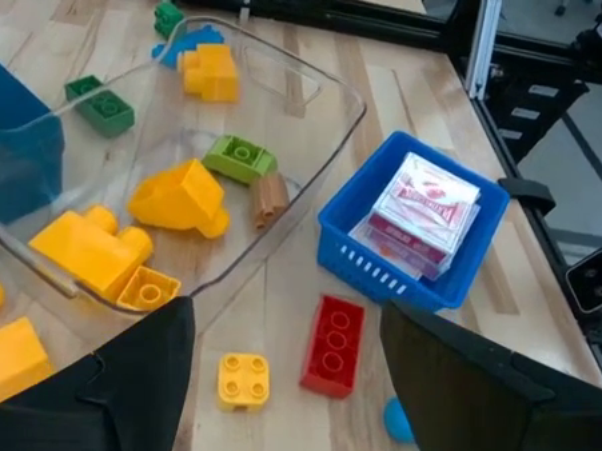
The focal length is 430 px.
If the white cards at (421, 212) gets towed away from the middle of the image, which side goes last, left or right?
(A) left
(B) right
(A)
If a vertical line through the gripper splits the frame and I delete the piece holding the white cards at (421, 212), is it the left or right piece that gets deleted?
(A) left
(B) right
(B)
